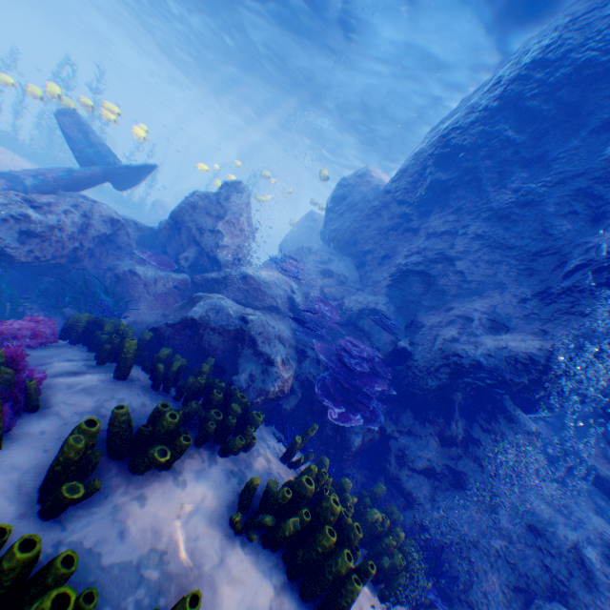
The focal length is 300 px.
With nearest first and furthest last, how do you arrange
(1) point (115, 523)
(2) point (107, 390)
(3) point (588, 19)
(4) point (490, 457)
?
1. (1) point (115, 523)
2. (2) point (107, 390)
3. (4) point (490, 457)
4. (3) point (588, 19)

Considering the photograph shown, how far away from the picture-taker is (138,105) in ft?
222

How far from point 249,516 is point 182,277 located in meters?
6.55

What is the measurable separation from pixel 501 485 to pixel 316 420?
3.45m

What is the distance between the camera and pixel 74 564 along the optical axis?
1.77 meters

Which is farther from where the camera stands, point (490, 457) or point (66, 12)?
point (66, 12)

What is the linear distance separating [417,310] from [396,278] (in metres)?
1.25

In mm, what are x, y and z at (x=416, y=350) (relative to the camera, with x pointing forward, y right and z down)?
(6594, 2401, 979)

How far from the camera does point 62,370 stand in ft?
13.3

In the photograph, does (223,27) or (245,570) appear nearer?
(245,570)

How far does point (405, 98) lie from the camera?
14.5m

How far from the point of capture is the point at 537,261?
252 inches

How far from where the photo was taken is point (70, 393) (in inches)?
144

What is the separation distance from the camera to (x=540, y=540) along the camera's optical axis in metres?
4.75

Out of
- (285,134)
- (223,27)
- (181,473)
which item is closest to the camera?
(181,473)

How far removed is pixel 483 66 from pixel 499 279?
876 cm

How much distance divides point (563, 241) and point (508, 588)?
239 inches

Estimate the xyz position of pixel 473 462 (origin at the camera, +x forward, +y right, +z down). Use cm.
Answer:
(567, 313, 293)

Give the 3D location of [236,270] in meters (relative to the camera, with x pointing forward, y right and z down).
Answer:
(8.25, -1.84, -0.94)

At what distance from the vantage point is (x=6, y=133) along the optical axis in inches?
786

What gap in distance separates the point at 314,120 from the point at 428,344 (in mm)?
22252

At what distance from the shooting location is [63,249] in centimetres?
701

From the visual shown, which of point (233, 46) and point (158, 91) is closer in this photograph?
point (233, 46)
